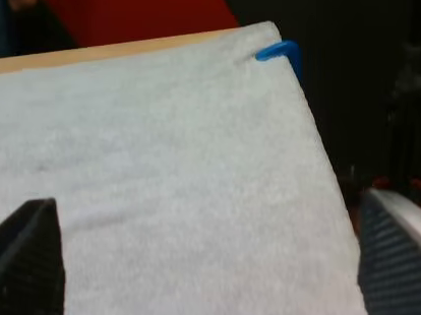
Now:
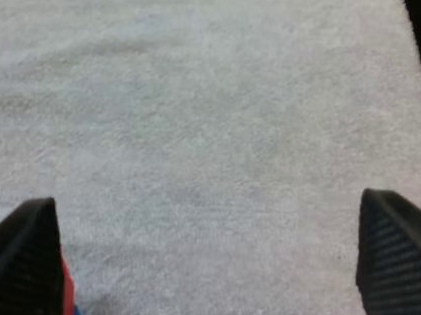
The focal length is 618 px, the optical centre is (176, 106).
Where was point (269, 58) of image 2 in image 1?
[227, 217]
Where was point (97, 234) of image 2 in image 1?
out of view
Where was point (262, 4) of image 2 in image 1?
[217, 170]
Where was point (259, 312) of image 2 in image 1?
out of view
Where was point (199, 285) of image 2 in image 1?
out of view
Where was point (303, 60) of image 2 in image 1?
[254, 216]
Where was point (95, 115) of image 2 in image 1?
[90, 283]
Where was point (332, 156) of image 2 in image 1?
[284, 298]
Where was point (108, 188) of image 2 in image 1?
out of view
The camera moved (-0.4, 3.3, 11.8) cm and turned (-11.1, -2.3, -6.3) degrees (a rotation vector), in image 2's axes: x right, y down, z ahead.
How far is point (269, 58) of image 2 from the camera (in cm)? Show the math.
Same point in image 1: (227, 217)
Lens distortion: small
Without the rotation = (227, 217) rotated by (11.1, 2.3, 6.3) degrees = (245, 103)
Parallax in y = 103 - 58 = 45 px
Pixels from centre = 103 - 106 = -3 px
Depth = (focal length * move down - pixels from centre * move ahead) / parallax = (618 * 3.3 - (-3) * 11.8) / 45 = (2039.4 - (-35.4)) / 45 = 2074.8 / 45 = 46.1 cm
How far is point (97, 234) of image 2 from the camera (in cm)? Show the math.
Same point in image 1: out of view, so can't triangulate
Estimated depth ~ 37.0 cm
